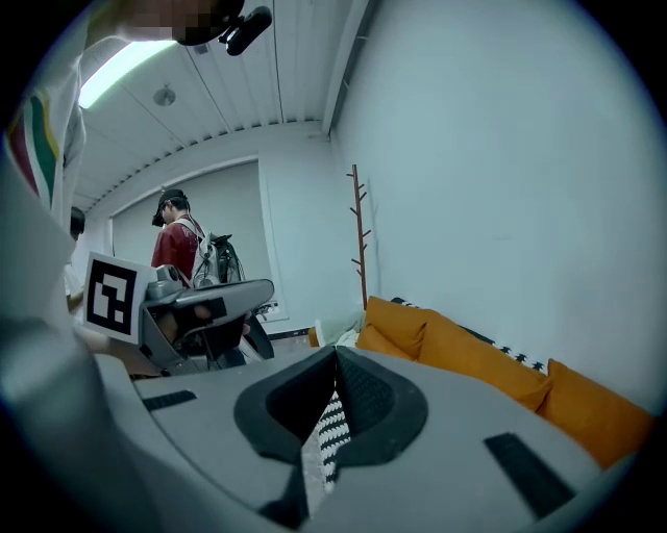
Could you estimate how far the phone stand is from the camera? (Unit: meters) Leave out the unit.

Not in frame.

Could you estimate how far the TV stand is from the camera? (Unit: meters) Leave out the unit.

TV stand not visible.

Locate a bare coat stand and estimate the distance from the camera (meters).

(361, 232), 1.21 m

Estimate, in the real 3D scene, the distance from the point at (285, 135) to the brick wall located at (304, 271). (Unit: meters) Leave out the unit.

Not in frame.

Which is farther out, the point at (397, 159) or the point at (330, 135)?

point at (330, 135)

